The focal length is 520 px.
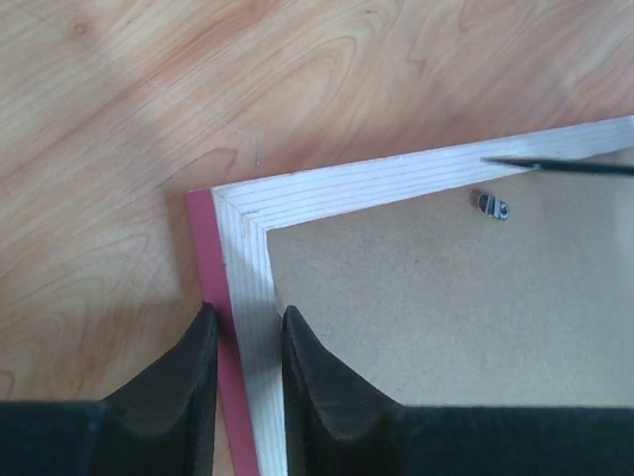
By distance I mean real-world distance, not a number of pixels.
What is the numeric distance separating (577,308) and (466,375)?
76 mm

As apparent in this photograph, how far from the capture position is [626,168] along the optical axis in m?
0.225

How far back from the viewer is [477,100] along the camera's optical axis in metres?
0.220

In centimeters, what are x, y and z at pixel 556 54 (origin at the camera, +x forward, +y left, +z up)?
(25.1, -10.9, 8.5)

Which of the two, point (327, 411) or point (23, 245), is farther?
point (23, 245)

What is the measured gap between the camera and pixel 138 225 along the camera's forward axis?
0.139 m

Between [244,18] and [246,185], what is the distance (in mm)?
55

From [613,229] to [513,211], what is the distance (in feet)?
0.248

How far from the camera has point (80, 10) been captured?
12.8 cm

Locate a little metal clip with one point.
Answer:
(489, 204)

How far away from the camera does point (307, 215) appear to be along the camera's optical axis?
0.154 meters

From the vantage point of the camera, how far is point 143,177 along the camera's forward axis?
0.139 metres

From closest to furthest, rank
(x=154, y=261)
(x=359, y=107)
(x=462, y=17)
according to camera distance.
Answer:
(x=154, y=261)
(x=359, y=107)
(x=462, y=17)

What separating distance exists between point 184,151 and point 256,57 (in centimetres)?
3.9

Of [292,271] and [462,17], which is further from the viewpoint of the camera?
[462,17]

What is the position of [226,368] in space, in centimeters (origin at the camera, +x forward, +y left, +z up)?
(14.7, 2.6, -3.8)

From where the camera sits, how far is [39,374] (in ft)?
0.410

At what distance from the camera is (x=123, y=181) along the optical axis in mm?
136
